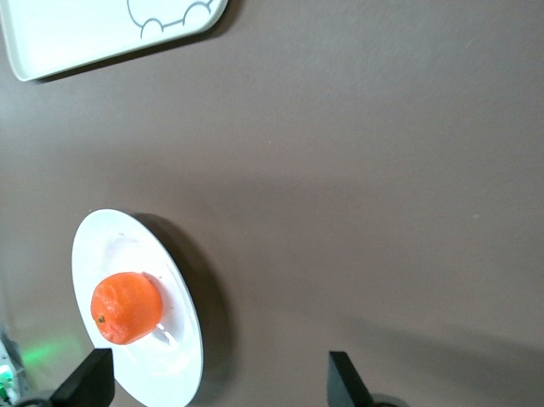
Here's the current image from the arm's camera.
(1) Between saying the orange @ <127, 300> is on the photo's right and saying it is on the photo's left, which is the mistake, the first or the second?
Solution: The first.
(2) Does dragging the plate @ <158, 368> leftward take it away from the middle of the image?
Solution: Yes.
(3) If this photo were printed as a transparency, would the plate @ <158, 368> appear on the right or left when viewed face-down?
Solution: Right.
